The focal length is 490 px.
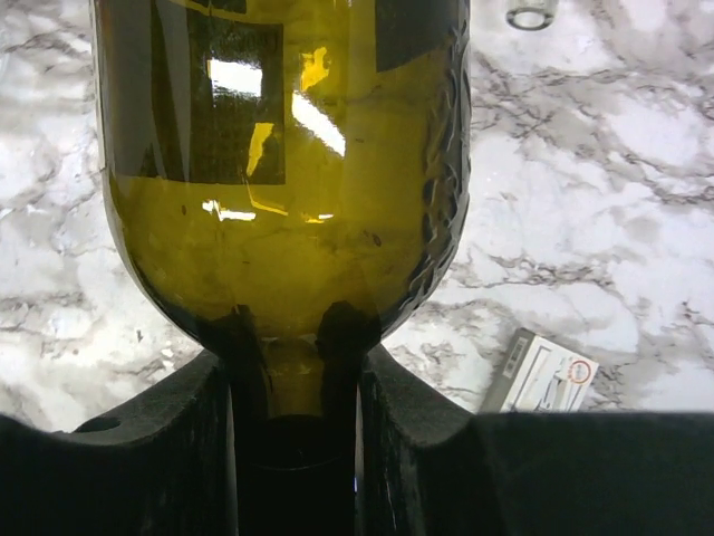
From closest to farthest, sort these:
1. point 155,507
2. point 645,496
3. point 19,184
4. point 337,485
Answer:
point 645,496 < point 155,507 < point 337,485 < point 19,184

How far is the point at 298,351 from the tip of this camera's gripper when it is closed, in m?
0.051

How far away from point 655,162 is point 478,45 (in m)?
0.170

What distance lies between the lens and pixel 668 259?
0.407 m

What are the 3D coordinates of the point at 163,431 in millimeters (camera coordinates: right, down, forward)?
(-28, 24, 67)

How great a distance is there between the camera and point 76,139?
362mm

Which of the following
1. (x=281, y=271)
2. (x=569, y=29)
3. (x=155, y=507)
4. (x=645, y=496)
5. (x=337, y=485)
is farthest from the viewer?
(x=569, y=29)

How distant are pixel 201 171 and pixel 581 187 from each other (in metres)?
0.382

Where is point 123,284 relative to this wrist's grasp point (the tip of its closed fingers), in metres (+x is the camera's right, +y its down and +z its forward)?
(-0.168, -0.007, 0.221)

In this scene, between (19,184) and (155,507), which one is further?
(19,184)

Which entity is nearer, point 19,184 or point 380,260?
point 380,260

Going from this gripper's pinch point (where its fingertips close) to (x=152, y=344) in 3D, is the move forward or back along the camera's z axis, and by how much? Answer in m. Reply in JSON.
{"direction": "forward", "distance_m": 0.225}

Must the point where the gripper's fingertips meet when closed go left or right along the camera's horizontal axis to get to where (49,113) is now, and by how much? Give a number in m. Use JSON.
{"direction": "left", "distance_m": 0.224}

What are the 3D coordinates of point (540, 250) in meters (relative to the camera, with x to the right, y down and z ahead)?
(0.145, -0.014, 0.398)

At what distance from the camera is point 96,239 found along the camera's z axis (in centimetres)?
36.6

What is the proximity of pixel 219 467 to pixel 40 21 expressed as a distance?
1.345 feet

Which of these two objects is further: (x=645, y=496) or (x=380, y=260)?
(x=380, y=260)

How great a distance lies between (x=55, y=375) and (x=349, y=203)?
0.384 meters

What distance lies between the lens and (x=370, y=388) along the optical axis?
96 mm

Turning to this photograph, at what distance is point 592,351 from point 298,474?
361mm

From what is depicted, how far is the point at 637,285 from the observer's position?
1.332 ft

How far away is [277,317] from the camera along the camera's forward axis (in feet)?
0.298

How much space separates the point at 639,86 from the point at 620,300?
17.1 cm

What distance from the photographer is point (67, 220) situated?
36.3 centimetres

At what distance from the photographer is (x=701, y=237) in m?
0.409

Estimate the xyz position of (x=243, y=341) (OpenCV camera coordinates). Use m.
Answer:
(-0.023, 0.015, 0.095)

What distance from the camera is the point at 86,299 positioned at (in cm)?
36.7
